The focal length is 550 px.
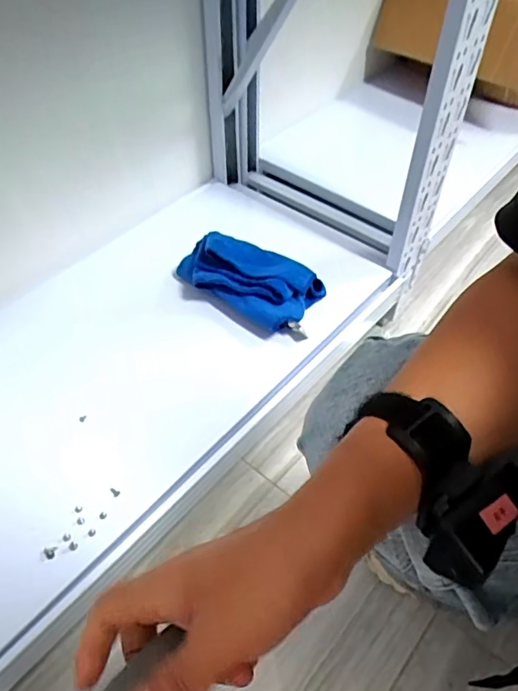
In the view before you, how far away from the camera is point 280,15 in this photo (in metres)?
0.75

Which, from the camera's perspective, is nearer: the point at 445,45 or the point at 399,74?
the point at 445,45

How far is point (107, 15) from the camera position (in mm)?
514

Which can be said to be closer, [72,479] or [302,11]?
[302,11]

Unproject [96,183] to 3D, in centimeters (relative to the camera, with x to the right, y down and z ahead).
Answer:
(-28.6, -28.6, 97.0)

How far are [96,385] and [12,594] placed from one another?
0.33 m

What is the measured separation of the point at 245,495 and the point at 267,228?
444 mm

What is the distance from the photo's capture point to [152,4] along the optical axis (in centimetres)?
55.0

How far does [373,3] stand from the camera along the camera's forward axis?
111.4cm

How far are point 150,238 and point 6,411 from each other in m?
0.37

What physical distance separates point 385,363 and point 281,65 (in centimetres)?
69.8

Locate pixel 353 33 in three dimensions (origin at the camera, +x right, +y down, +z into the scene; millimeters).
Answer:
(185, -611, 1079)

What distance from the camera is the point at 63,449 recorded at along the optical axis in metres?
0.86

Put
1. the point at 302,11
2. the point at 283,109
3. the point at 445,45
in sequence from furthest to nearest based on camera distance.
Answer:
1. the point at 283,109
2. the point at 302,11
3. the point at 445,45

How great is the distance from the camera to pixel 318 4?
81.9 cm

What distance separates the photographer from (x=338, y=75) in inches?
44.29

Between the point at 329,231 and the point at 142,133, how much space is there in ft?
1.13

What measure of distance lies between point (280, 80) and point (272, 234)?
26.6cm

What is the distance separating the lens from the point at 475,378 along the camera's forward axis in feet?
0.97

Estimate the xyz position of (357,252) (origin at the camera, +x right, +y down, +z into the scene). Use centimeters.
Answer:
(16.4, -15.5, 91.6)

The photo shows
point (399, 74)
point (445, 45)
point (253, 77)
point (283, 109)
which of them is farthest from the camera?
point (399, 74)

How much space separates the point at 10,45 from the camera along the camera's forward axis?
59.0 cm

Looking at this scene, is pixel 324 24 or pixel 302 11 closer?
pixel 302 11
